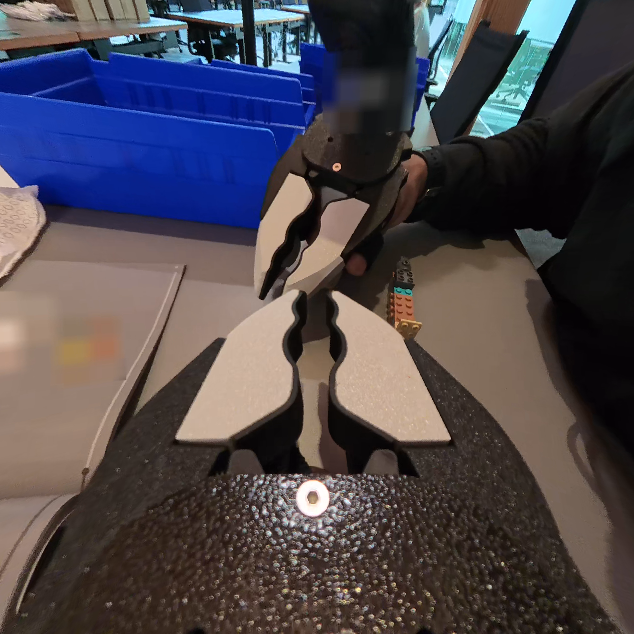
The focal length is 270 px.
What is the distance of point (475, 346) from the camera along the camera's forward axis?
225 mm

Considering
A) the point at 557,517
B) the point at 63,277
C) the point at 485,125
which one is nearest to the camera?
the point at 557,517

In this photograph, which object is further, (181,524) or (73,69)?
(73,69)

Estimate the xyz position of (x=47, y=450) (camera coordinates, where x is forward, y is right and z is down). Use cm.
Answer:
(13.8, -14.0, 6.9)

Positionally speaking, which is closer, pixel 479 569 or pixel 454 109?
pixel 479 569

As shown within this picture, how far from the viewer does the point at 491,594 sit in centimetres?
3.9

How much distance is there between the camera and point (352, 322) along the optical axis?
0.102 meters

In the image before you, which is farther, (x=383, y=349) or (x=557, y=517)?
(x=557, y=517)

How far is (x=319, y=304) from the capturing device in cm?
23.9

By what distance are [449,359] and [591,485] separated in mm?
106

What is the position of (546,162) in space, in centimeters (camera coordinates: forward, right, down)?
(28.5, 24.5, -16.5)

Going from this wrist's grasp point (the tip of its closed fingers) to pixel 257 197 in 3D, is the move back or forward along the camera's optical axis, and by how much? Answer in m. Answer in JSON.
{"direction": "forward", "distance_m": 0.126}

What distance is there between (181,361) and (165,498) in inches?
6.08

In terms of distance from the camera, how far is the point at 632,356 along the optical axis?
0.622ft

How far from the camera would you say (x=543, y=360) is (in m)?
0.222

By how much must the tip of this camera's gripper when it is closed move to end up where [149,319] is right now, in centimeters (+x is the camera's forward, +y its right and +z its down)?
(6.6, -13.0, 1.3)

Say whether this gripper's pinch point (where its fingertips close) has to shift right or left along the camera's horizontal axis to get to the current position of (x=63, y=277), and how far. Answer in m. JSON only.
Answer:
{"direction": "left", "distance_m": 0.217}

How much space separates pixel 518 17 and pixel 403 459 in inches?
71.17

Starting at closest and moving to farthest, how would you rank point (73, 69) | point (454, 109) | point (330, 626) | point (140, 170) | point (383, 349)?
point (330, 626) < point (383, 349) < point (140, 170) < point (73, 69) < point (454, 109)

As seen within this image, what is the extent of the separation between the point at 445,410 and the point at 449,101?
3.903 feet

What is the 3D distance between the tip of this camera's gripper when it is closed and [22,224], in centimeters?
30.6

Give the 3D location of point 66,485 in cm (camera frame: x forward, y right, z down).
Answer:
(13.2, -12.4, 8.3)

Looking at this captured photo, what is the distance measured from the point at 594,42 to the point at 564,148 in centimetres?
59.7

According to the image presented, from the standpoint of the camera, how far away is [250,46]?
1.136 m

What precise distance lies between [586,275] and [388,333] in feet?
0.810

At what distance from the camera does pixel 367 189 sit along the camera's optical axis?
0.181 metres

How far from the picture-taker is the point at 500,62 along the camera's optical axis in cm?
65.9
